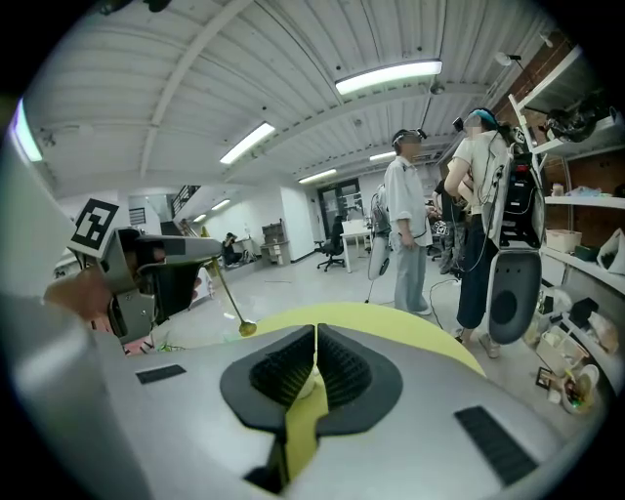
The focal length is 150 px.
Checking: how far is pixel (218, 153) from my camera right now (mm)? 2616 millimeters
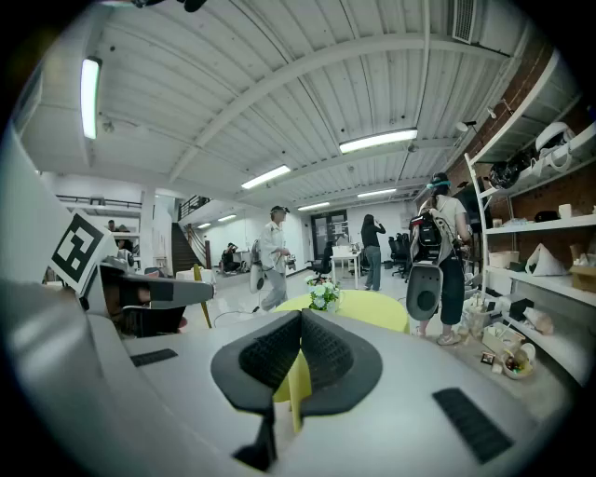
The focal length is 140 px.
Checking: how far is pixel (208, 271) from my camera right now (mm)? 3032 millimeters
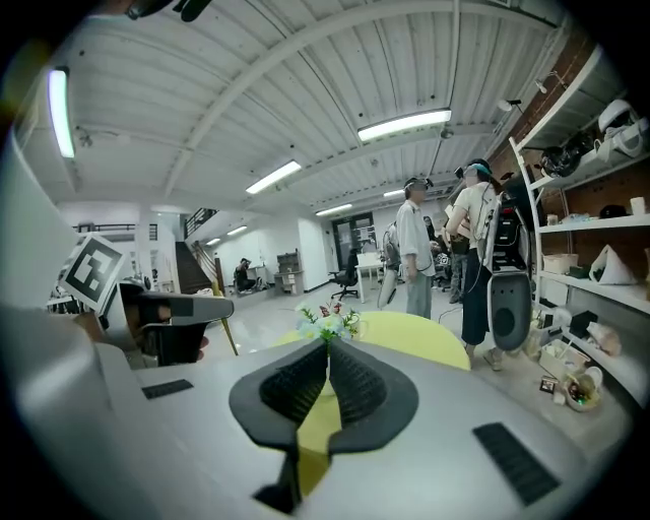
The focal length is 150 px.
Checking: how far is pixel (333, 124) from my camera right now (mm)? 1958 millimeters
